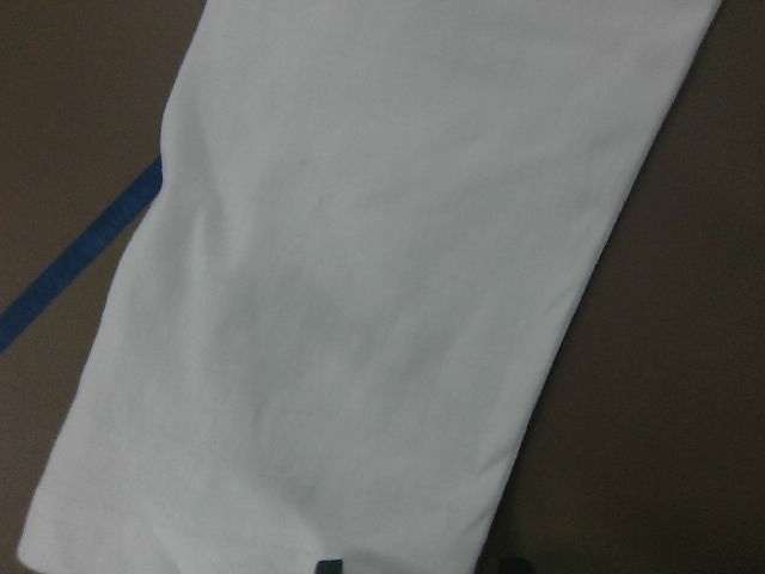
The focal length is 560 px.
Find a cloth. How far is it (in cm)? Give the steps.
Position in the image: (356, 263)
Edges: (151, 208), (557, 346)
Size in pixels = sqrt((557 - 151)^2 + (346 - 208)^2) = 429 px
Physical size ≈ 13.6 cm
Depth = focal length * physical size / size in pixels = 560 * 13.6 / 429 = 17.8 cm
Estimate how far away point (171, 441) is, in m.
0.168
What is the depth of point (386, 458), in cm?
16.2
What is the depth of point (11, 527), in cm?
16.7
